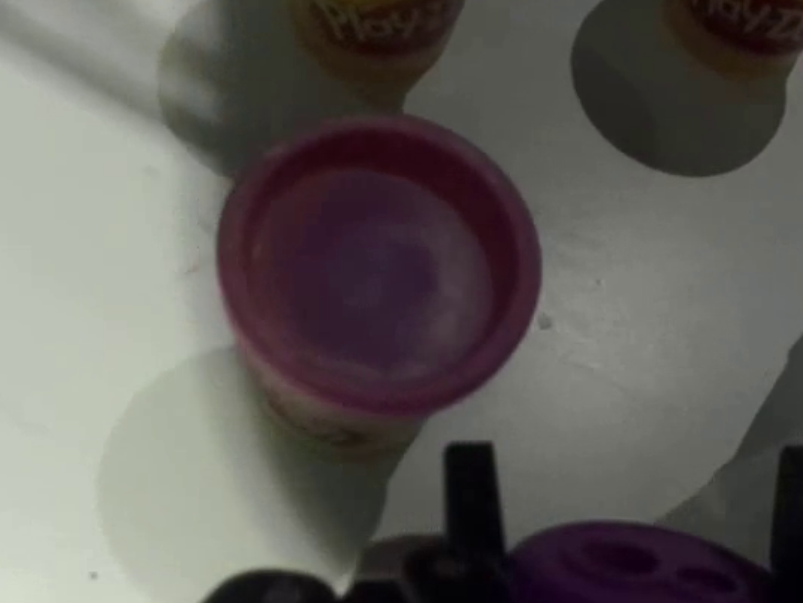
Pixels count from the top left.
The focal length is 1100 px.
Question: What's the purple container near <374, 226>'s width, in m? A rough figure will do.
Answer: 0.05 m

